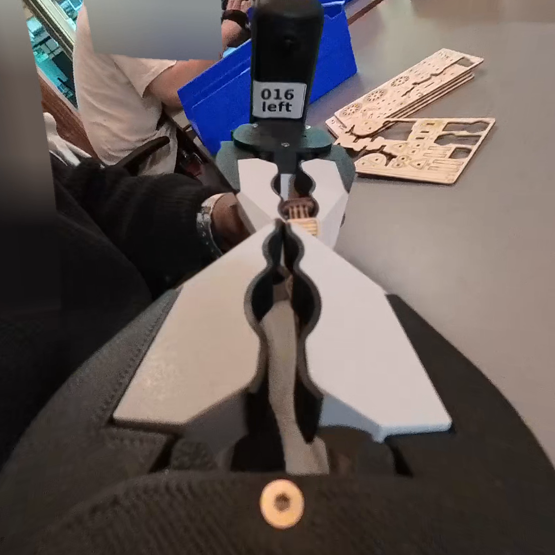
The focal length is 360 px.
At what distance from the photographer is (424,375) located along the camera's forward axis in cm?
7.4

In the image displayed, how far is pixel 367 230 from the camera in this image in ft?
1.074

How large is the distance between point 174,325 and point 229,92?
0.525 metres

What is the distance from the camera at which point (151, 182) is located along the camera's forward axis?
0.402 m

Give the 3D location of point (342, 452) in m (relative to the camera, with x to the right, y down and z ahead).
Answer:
(0.013, 0.035, 0.075)

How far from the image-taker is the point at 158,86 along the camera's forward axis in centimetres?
97.6

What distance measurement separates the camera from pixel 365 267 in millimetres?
301

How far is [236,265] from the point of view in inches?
4.14

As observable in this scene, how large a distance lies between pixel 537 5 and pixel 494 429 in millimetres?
612

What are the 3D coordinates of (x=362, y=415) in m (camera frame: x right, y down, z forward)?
(0.015, 0.025, 0.067)

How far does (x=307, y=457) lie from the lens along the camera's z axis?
0.742ft

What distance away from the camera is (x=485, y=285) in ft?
0.781

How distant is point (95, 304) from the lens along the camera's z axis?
0.939 ft

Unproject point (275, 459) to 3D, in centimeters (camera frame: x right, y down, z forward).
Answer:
(-0.1, 11.3, 23.3)

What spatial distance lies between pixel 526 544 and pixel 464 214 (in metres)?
0.274
